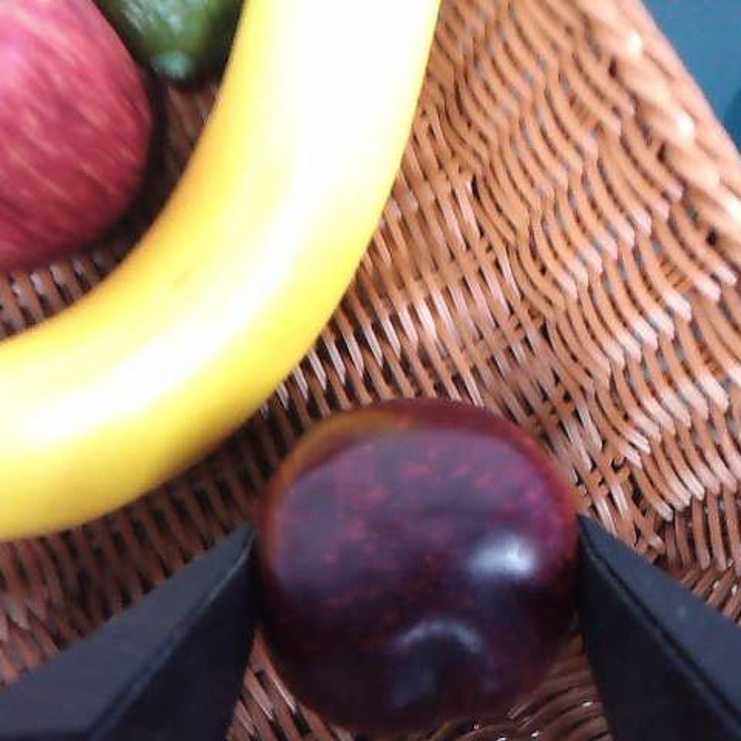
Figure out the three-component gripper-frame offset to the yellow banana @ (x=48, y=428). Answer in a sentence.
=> Using the gripper's own axes, the move from the fingertips to the yellow banana @ (x=48, y=428) is 6.6 cm left, 1.8 cm up and 0.7 cm forward.
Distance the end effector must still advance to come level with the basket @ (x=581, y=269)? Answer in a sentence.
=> The axial distance from the jaws to the basket @ (x=581, y=269) is 6.2 cm.
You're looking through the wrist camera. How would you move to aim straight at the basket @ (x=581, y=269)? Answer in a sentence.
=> For a straight-on approach to the basket @ (x=581, y=269), shift the end effector 3.8 cm right and 3.5 cm up.
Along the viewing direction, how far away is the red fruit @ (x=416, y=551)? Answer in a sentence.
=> The red fruit @ (x=416, y=551) lies at roughly 10.3 cm from the camera.
